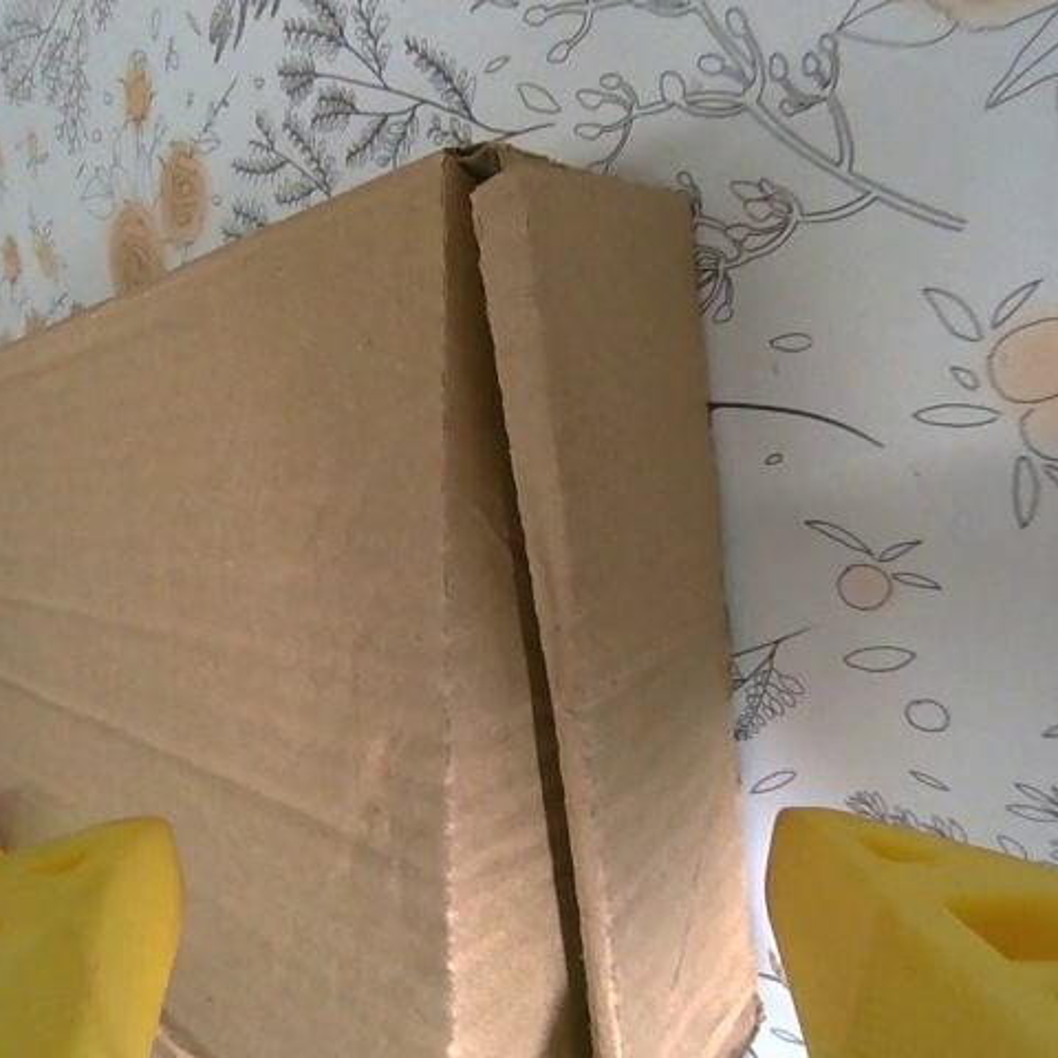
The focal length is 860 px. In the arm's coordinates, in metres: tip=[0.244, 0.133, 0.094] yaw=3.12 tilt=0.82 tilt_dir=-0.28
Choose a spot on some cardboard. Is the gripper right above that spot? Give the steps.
Cardboard: pixel (274, 605)
Where the gripper would land: (813, 648)
Offset right in the picture ≈ -0.065 m
Offset up in the picture ≈ 0.010 m
Picture right, in the arm's axes = (cos(yaw), sin(yaw)) = (cos(3.12), sin(3.12)) = (-1.000, 0.022)
Picture up, in the arm's axes = (-sin(yaw), cos(yaw)) = (-0.022, -1.000)
Move = offset right × picture right + offset up × picture up = -0.065 × (-1.000, 0.022) + 0.010 × (-0.022, -1.000) = (0.065, -0.011) m
Target = tip + move = (0.244, 0.133) + (0.065, -0.011) = (0.309, 0.122) m
Length of the move = √(0.065² + (-0.011)²) = 0.066 m
Lined up (within 0.02 m)? 0.066 ≥ 0.02, so no
